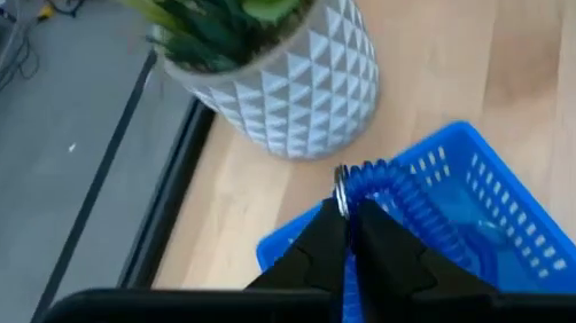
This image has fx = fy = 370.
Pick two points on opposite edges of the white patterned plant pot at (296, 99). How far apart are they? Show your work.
Actual span ≈ 11.3 cm
Opposite edges: (228, 119), (369, 40)
Apparent span = √((369 − 228)² + (119 − 40)²) = 162 px
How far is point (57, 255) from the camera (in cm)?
156.6
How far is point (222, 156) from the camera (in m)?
0.349
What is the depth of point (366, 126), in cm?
30.7
